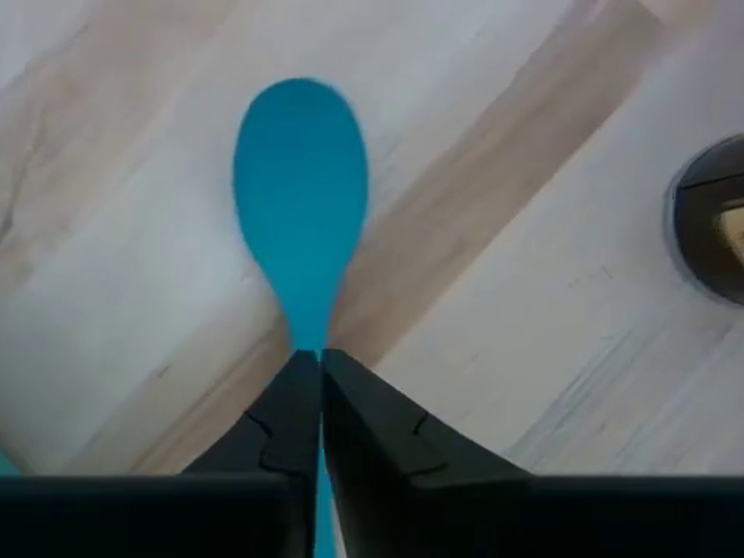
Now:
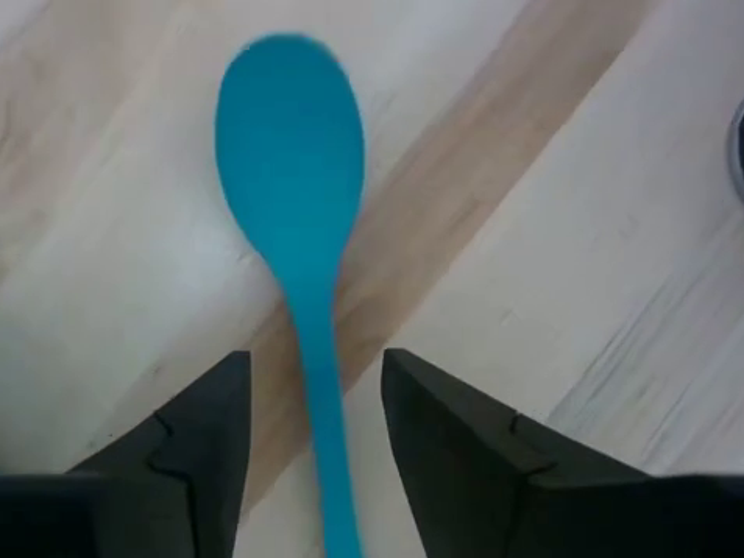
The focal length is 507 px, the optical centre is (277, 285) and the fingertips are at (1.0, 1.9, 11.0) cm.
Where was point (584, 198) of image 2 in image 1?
[563, 248]
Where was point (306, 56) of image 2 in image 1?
[320, 101]
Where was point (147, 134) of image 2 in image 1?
[171, 155]
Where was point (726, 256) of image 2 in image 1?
[683, 313]
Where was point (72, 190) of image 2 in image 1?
[97, 200]
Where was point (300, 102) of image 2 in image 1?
[316, 142]
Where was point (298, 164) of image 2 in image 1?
[309, 197]
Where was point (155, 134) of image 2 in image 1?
[178, 155]
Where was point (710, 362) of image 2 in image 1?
[664, 405]
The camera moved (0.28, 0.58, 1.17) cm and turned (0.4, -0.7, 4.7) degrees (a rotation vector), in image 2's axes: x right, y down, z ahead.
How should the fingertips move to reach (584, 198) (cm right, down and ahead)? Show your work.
Match in image 1: (563, 248)
Lens distortion: small
Without the rotation = (563, 248) rotated by (-0.4, 0.7, -4.7) degrees = (567, 228)
Shift in y = 228 − 198 = 30 px
Pixels from centre = 228 − 285 = -57 px
Depth = (focal length × move down − pixels from centre × move ahead) / shift = (507 × 0.58 − (-57) × 1.17) / 30 = (294.06 − (-66.69)) / 30 = 360.75 / 30 = 12.0 cm
Right of the camera = (x − centre x) × depth / focal length = (584 − 277) × 12.0 / 507 = 7.3 cm
Down from the camera = (y − centre y) × depth / focal length = (198 − 285) × 12.0 / 507 = -2.1 cm
From the fingertips = (right, down, depth) − fingertips = (7.3, -2.1, 12.0) − (1.0, 1.9, 11.0) = (6.3, -4.0, 1.0) cm
Between the fingers? no
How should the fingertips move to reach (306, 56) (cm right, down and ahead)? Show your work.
Match in image 1: (320, 101)
Lens distortion: small
Without the rotation = (320, 101) rotated by (-0.4, 0.7, -4.7) degrees = (311, 102)
Shift in y = 102 − 56 = 46 px
Pixels from centre = 102 − 285 = -183 px
Depth = (focal length × move down − pixels from centre × move ahead) / shift = (507 × 0.58 − (-183) × 1.17) / 46 = (294.06 − (-214.11)) / 46 = 508.17 / 46 = 11.0 cm
Right of the camera = (x − centre x) × depth / focal length = (306 − 277) × 11.0 / 507 = 0.6 cm
Down from the camera = (y − centre y) × depth / focal length = (56 − 285) × 11.0 / 507 = -5.0 cm
From the fingertips = (right, down, depth) − fingertips = (0.6, -5.0, 11.0) − (1.0, 1.9, 11.0) = (-0.4, -6.9, 0.0) cm
Between the fingers? no
